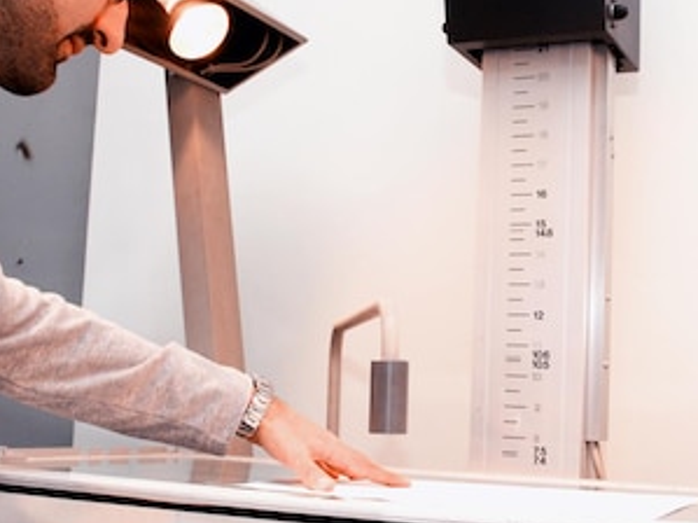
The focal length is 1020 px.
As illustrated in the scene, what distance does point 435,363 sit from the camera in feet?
5.46

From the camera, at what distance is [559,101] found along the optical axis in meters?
1.30

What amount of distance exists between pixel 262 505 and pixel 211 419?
33cm

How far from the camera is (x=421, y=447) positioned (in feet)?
5.44

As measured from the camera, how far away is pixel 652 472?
4.81 ft

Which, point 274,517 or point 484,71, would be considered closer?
point 274,517

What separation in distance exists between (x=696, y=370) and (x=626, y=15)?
528 millimetres

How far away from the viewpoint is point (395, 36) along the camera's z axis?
1783 mm

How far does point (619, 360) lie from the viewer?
59.6 inches

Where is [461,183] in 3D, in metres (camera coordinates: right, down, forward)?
(0.19, -0.13, 1.68)

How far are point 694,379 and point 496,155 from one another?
453mm

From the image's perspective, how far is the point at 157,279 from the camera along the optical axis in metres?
2.04

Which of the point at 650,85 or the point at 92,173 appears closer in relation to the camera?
the point at 650,85

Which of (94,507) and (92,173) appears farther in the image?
(92,173)

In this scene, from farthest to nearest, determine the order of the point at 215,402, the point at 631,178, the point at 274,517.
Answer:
the point at 631,178 > the point at 215,402 > the point at 274,517

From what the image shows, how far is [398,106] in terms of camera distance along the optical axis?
1.77 meters

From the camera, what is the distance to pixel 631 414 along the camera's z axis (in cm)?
149

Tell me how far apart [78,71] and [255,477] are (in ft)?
4.75

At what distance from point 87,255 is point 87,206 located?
0.13 metres

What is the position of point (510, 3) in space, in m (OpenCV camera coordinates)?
(0.20, -0.32, 1.28)

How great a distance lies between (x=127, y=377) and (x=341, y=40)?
0.99m

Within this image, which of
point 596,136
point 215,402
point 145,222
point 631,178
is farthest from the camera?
point 145,222

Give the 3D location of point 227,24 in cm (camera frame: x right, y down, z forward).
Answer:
(-17, -33, 147)
